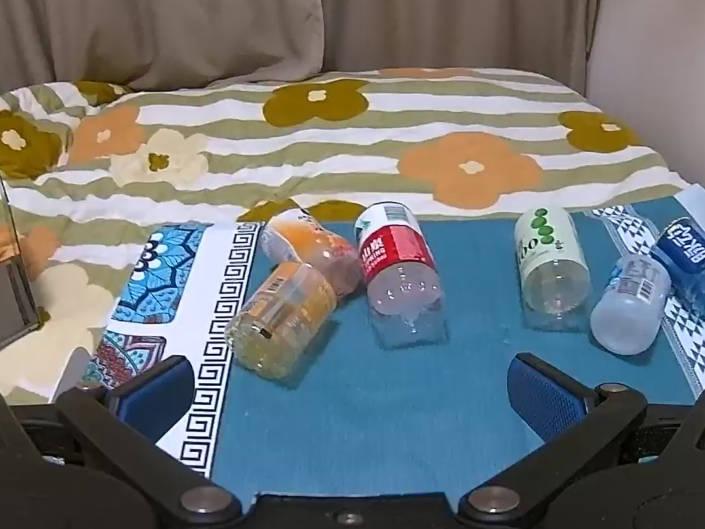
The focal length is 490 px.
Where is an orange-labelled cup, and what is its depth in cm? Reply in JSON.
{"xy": [284, 318], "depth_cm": 35.5}
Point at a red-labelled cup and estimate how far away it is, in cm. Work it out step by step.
Pixel: (401, 273)
Edge pixels: (365, 280), (435, 266)
Size in pixels = sqrt((435 - 365)**2 + (280 - 266)**2) = 71 px
True size ~ 5.8 cm
Distance from the camera = focal length * true size / size in pixels = 490 * 5.8 / 71 = 40.0 cm
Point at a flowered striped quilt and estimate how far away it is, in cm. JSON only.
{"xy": [295, 135], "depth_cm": 108.5}
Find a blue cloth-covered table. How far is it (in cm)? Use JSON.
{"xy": [361, 410], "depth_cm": 35.1}
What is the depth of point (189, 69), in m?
1.429
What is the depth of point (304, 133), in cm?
108.7
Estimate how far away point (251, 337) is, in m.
0.352
